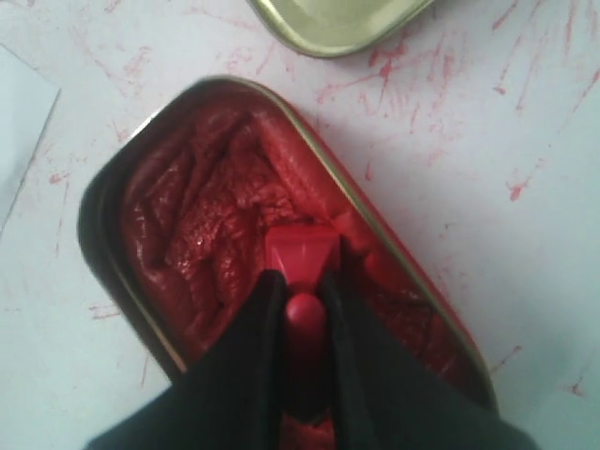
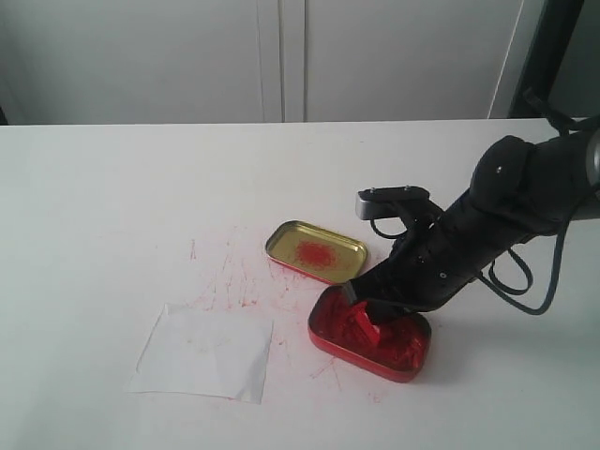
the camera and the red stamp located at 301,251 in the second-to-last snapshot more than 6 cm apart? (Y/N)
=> Y
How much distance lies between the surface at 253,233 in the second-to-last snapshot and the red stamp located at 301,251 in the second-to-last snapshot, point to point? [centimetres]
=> 3.2 cm
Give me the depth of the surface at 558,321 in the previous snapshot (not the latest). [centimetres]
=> 13.6 cm
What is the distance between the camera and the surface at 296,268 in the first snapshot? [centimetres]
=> 10.8 cm
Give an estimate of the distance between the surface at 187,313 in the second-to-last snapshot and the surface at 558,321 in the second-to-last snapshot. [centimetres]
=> 10.9 cm
